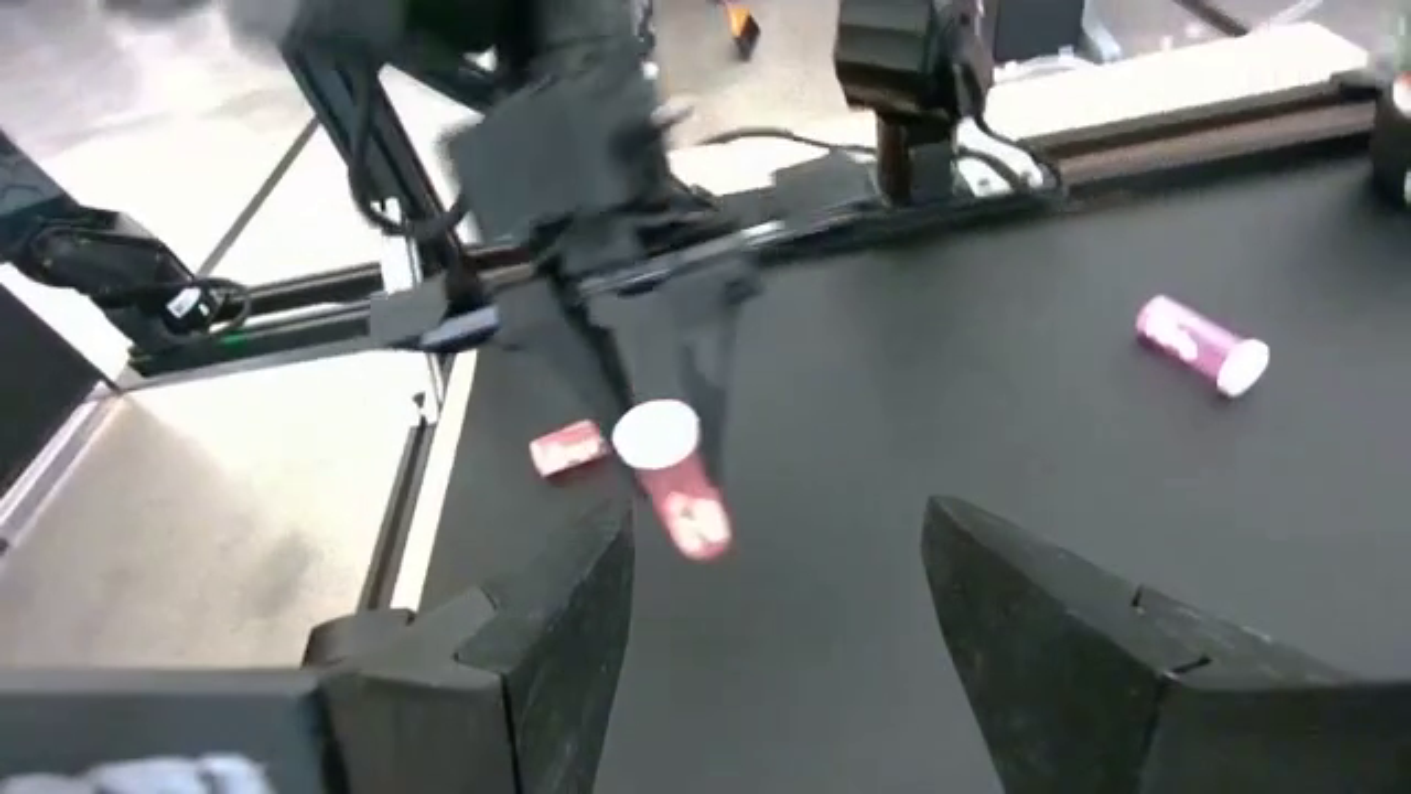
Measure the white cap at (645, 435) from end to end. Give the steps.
True size ≈ 3.2 cm
Edge pixels: (611, 440), (699, 429)
Size in pixels = sqrt((699 - 611)^2 + (440 - 429)^2) = 89 px
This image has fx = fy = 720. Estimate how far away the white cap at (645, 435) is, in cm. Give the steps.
Depth = focal length * true size / size in pixels = 720 * 3.2 / 89 = 25.9 cm
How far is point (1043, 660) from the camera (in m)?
0.074
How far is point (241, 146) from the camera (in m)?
3.085
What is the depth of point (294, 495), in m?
1.672
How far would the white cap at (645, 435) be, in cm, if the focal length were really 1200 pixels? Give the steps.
Depth = focal length * true size / size in pixels = 1200 * 3.2 / 89 = 43.1 cm
